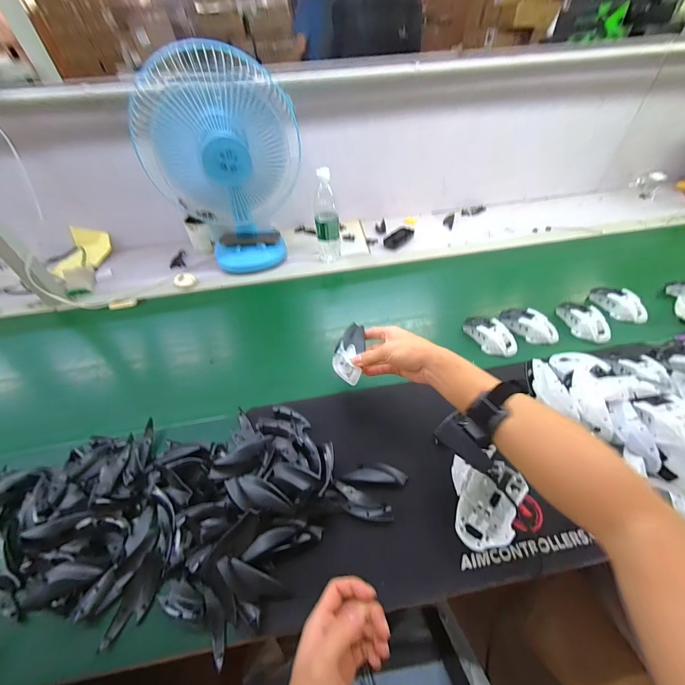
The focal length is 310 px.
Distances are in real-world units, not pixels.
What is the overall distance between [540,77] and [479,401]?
100.6 centimetres

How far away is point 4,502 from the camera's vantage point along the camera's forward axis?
1.469 ft

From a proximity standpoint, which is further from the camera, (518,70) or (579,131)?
(579,131)

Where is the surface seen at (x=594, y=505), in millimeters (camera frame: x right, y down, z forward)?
(208, 135, 253)

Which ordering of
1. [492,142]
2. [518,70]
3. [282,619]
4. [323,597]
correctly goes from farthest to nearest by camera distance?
[492,142]
[518,70]
[282,619]
[323,597]

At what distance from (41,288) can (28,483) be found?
52.7 centimetres

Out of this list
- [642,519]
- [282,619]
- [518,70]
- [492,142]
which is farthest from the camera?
[492,142]

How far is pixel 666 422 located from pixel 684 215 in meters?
0.97

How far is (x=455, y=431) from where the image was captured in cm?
36.0

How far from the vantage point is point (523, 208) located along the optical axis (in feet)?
3.54

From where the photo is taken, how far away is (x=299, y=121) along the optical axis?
897mm

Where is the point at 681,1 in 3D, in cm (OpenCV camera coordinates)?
(105.9, -106.5, 95.3)

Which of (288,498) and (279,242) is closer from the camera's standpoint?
(288,498)

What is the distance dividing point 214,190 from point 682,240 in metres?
1.42

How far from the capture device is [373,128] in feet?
3.12

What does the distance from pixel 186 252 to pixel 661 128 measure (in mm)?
1574

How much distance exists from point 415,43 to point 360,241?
1.18 meters

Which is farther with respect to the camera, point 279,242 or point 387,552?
point 279,242

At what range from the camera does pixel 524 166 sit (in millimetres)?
1019

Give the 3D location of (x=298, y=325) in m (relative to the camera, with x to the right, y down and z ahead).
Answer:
(-0.200, -0.077, 1.390)

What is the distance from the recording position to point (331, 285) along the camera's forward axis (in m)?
1.28

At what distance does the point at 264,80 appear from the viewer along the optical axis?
59.4 centimetres

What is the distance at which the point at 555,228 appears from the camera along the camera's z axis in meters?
0.95
